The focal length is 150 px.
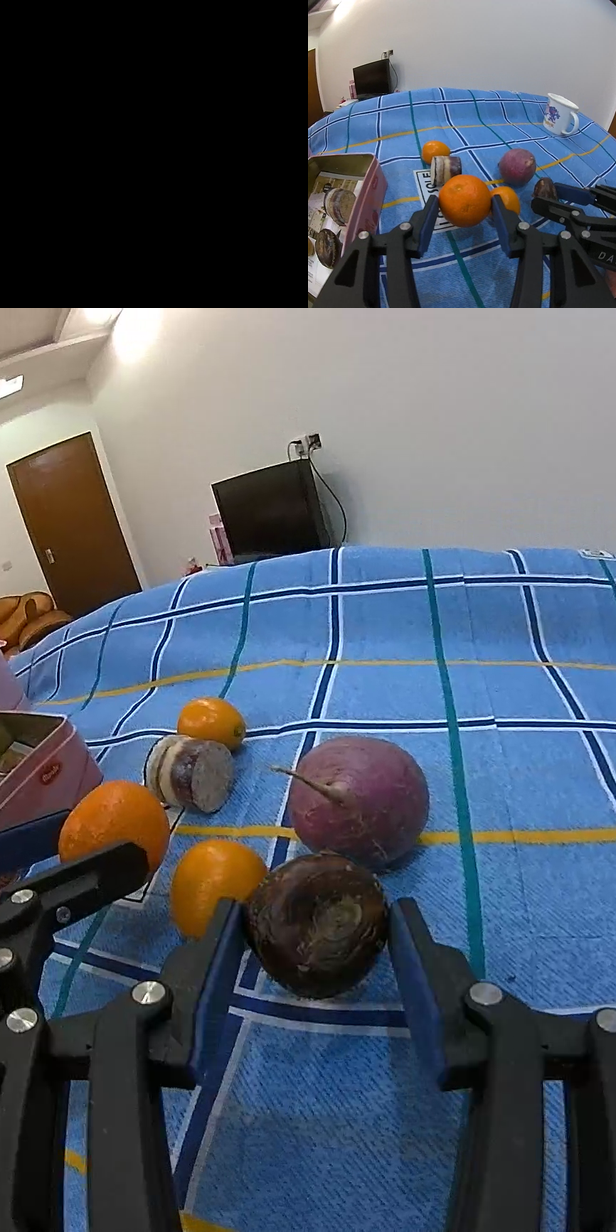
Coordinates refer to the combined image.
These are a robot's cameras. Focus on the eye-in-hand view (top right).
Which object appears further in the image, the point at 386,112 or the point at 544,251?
the point at 386,112

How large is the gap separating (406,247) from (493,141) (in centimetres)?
24.0

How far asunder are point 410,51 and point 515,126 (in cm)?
151.7

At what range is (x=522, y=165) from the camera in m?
0.16

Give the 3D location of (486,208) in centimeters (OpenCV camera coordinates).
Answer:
(2.0, 4.4, 10.9)

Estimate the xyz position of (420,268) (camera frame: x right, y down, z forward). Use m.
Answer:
(-0.038, 0.103, 0.097)

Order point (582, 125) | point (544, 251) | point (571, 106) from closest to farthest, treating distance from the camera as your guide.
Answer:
point (544, 251) < point (571, 106) < point (582, 125)

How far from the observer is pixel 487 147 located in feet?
0.82

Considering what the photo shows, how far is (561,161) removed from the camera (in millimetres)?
232

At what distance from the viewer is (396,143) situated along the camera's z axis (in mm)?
246

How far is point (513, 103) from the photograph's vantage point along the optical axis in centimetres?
37.5

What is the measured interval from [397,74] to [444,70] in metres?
0.62

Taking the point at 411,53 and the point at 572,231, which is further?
the point at 411,53

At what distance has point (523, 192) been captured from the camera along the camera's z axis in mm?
176

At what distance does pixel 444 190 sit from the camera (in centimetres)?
11.7

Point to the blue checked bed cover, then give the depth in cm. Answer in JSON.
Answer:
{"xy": [492, 114], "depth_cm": 35.5}

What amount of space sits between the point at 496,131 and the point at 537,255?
0.27 meters

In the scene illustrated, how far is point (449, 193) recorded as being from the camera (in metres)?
0.11
